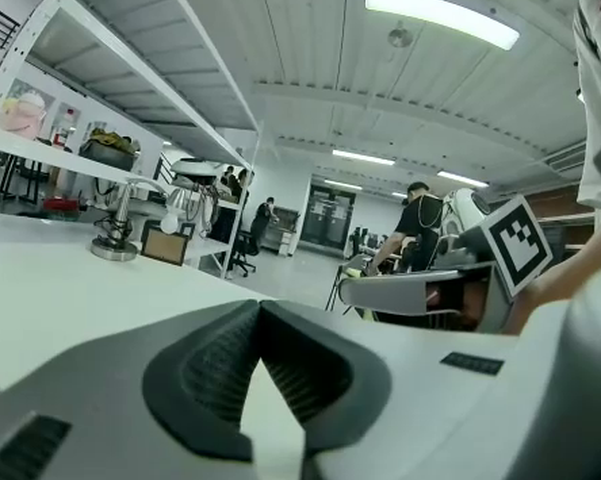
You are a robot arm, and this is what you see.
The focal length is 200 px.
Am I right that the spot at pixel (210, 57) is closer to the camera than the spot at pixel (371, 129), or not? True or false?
true
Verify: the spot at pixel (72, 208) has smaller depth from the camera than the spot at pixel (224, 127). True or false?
true
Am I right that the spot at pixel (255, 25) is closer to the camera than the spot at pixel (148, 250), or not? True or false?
false
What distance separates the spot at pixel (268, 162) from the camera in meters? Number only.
4.32
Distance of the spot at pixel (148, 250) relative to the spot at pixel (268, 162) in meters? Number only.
4.16
